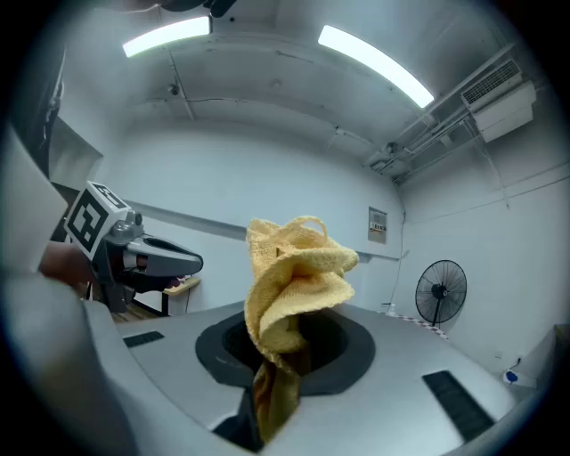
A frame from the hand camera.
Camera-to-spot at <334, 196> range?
1.90 metres

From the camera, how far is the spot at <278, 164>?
1.79 metres

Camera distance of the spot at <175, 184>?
1.45 metres

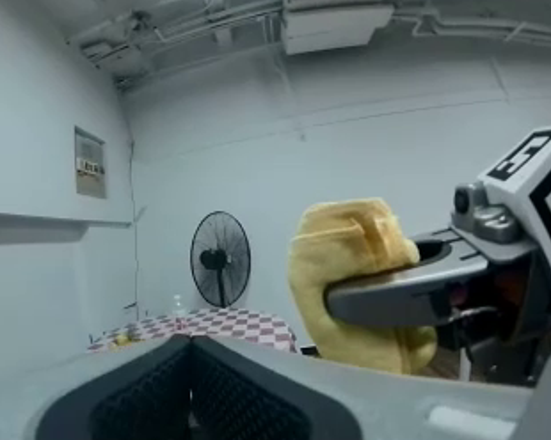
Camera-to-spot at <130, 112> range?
2.59 metres

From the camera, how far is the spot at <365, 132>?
2.69 metres

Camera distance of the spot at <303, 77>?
2.69 metres

